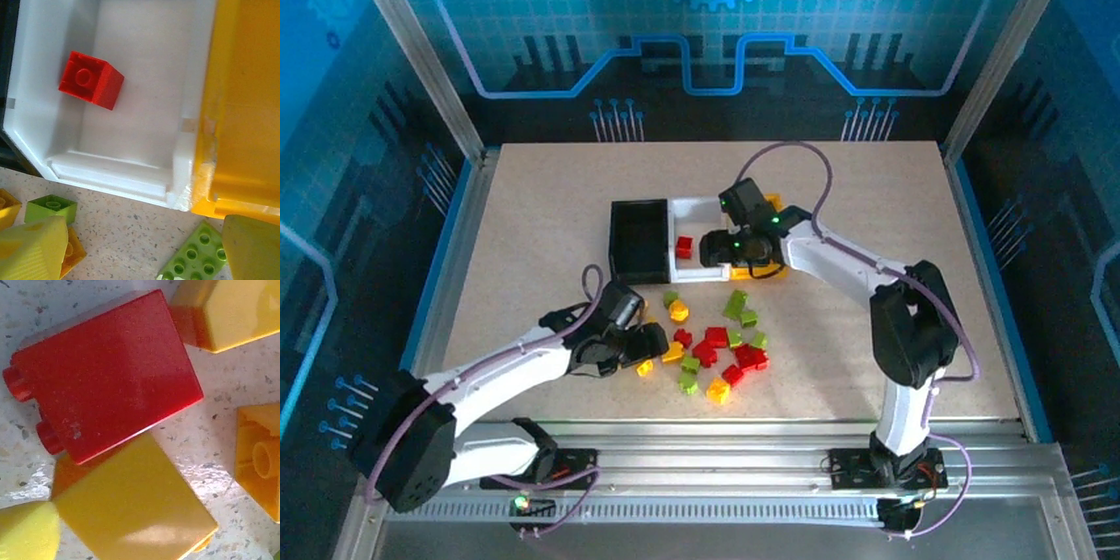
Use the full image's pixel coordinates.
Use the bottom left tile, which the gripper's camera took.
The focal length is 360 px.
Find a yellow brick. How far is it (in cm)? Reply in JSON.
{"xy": [134, 511], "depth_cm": 9.7}
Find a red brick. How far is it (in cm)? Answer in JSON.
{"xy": [104, 375], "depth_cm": 8.8}
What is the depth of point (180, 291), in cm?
11.4
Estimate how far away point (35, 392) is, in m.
0.084
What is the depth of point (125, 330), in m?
0.087
